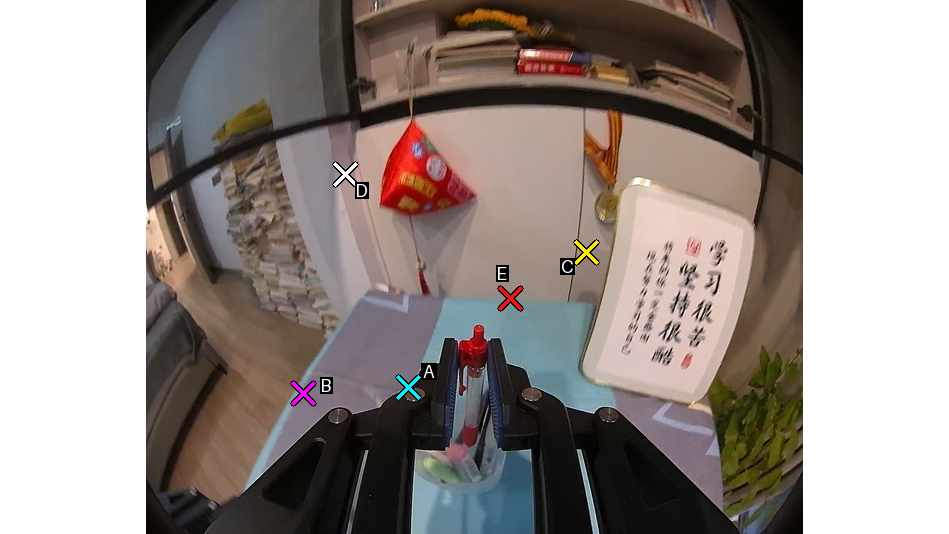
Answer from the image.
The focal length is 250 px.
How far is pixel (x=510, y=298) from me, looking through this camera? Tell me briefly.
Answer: In this image, the depth of pixel (x=510, y=298) is roughly 679 millimetres.
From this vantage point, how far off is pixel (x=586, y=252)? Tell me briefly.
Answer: Along the camera's viewing axis, pixel (x=586, y=252) is 546 millimetres out.
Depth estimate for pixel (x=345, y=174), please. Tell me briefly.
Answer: The camera sees pixel (x=345, y=174) at a depth of 524 millimetres.
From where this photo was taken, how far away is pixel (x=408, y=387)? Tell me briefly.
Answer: From the lens, pixel (x=408, y=387) is about 297 millimetres away.
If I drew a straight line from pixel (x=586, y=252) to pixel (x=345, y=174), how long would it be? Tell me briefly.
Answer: The straight-line distance between pixel (x=586, y=252) and pixel (x=345, y=174) is 607 millimetres.
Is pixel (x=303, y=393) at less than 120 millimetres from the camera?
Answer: no
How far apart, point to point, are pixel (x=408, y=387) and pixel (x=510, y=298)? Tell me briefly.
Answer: The estimated distance from pixel (x=510, y=298) to pixel (x=408, y=387) is 433 millimetres.
